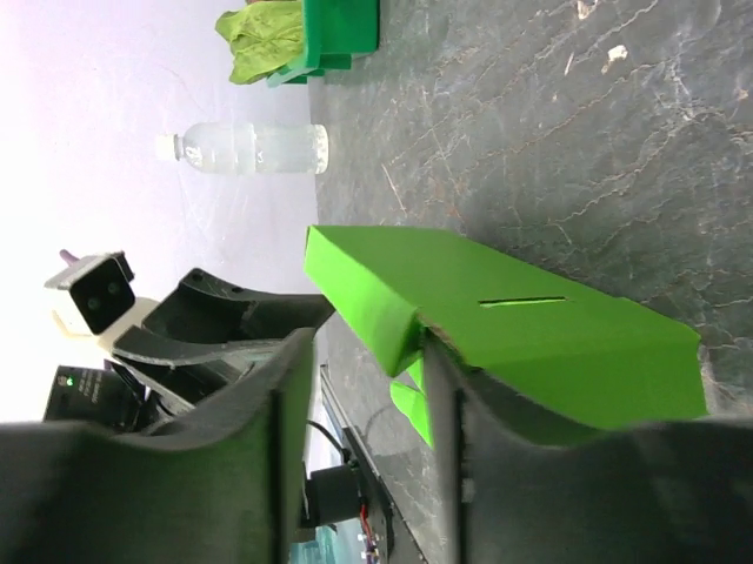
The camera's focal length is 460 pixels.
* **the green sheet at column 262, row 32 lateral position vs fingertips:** left 9.8 centimeters
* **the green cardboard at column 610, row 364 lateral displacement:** right 6.3 centimeters
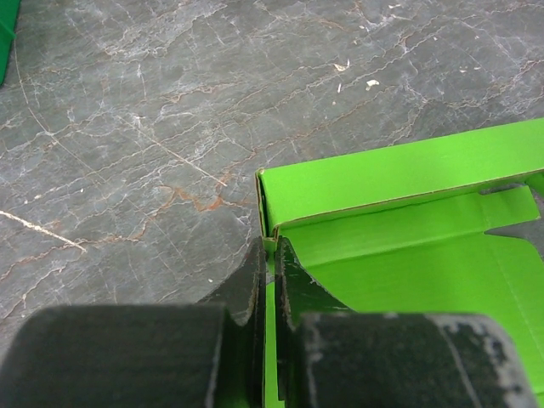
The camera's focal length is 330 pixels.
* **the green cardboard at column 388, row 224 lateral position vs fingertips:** right 6.5 centimeters
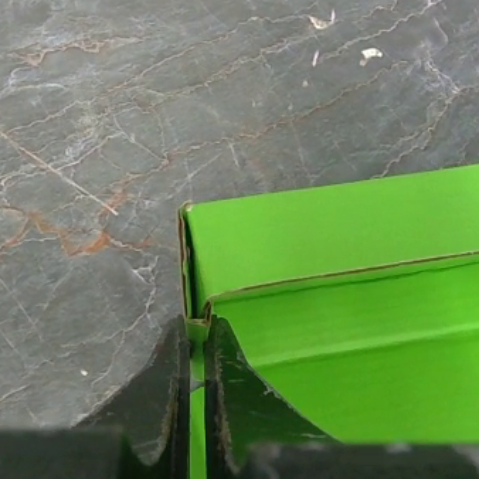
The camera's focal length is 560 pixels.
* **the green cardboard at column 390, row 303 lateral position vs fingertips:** right 6.0 centimeters
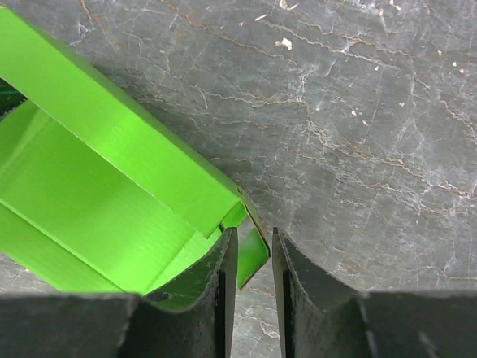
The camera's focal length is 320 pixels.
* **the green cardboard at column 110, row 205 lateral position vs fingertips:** left 9.1 centimeters
